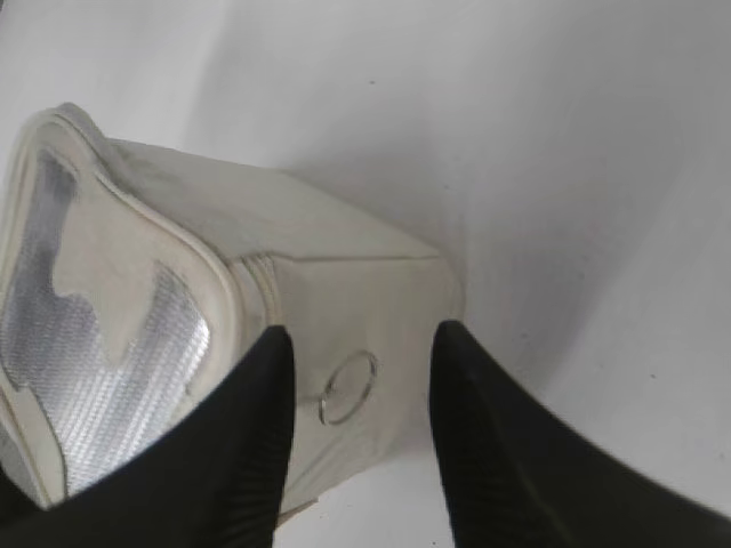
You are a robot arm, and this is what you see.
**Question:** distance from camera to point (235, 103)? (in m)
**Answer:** 0.357 meters

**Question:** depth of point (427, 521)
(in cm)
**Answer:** 24.7 centimeters

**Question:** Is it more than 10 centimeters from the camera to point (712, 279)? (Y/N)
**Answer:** Y

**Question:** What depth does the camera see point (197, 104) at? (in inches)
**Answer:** 14.9 inches

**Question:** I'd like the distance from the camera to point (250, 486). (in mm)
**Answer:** 83 millimeters

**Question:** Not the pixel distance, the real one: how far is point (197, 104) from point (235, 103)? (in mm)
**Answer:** 39 millimeters

